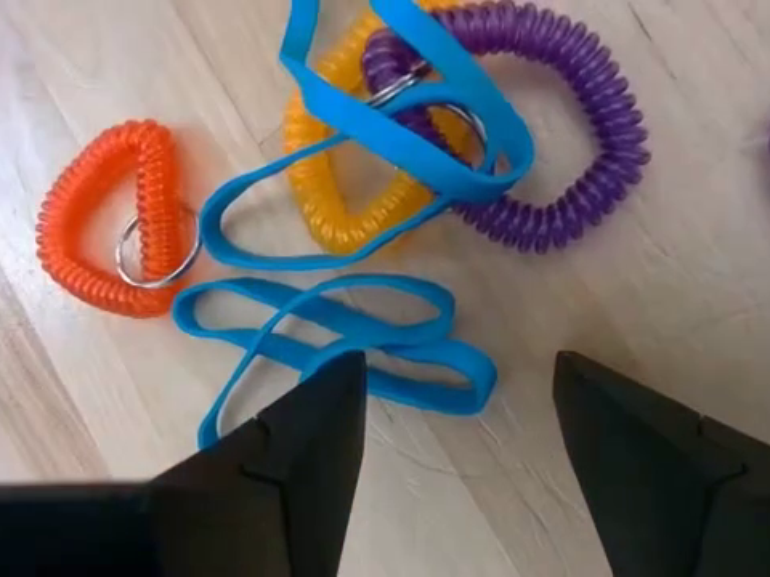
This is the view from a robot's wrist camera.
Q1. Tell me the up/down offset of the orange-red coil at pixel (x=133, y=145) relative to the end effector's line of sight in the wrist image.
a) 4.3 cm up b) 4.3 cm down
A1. a) 4.3 cm up

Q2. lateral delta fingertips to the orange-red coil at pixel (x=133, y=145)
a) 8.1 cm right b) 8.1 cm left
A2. b) 8.1 cm left

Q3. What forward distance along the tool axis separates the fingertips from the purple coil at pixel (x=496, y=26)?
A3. 0.6 cm

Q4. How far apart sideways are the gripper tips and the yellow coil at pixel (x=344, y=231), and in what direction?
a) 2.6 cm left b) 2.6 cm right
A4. a) 2.6 cm left

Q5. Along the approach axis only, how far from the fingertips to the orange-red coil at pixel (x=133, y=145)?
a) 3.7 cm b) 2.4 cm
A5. a) 3.7 cm

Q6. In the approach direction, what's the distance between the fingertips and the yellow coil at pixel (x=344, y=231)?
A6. 1.2 cm

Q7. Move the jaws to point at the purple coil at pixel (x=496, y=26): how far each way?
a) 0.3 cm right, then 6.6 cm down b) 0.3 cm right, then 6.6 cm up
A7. b) 0.3 cm right, then 6.6 cm up

